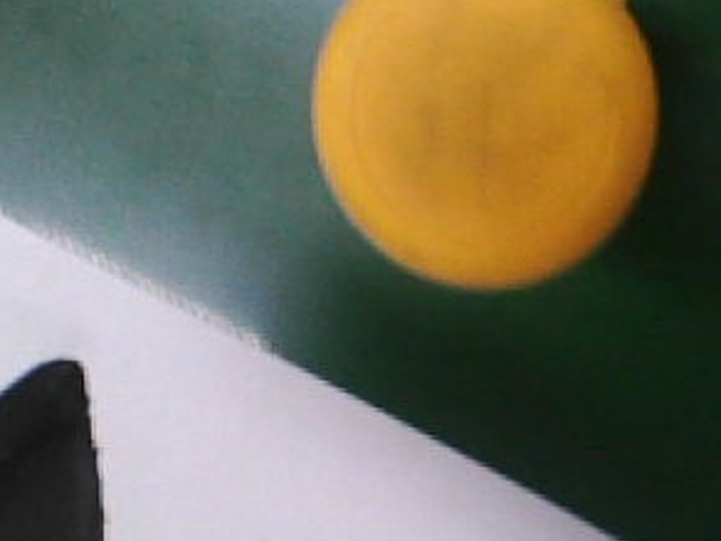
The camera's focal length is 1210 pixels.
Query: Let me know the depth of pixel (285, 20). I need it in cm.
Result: Approx. 20.5 centimeters.
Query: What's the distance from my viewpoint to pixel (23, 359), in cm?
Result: Approx. 30.4 centimeters.
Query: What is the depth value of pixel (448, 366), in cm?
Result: Approx. 21.3 centimeters.
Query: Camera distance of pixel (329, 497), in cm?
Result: Approx. 29.8 centimeters.
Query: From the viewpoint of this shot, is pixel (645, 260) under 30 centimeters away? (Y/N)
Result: Y.
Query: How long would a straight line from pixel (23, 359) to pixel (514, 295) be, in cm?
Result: Approx. 14.3 centimeters.
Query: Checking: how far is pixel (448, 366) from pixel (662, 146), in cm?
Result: Approx. 5.3 centimeters.
